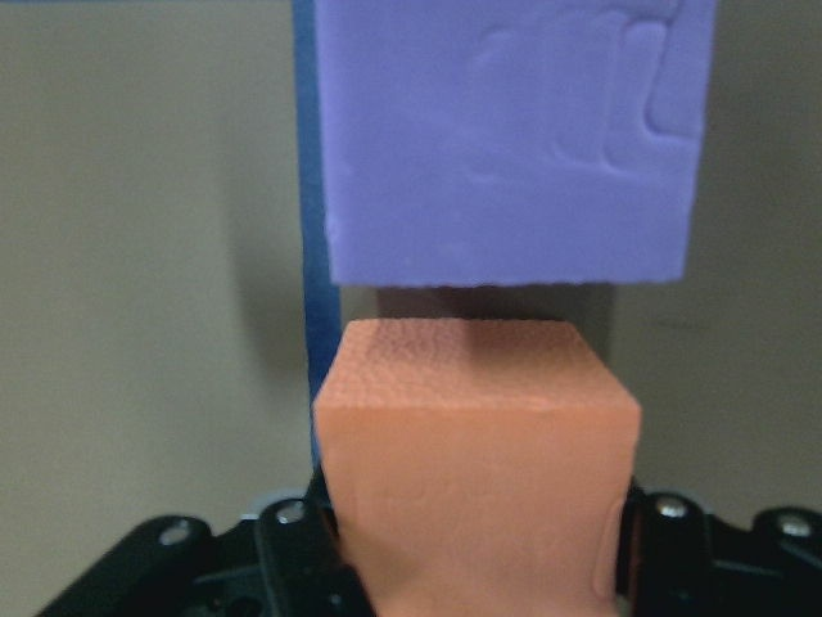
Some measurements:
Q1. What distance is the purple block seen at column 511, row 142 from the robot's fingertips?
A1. 92 millimetres.

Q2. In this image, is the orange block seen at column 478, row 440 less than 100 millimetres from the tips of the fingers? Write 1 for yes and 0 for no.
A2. 1

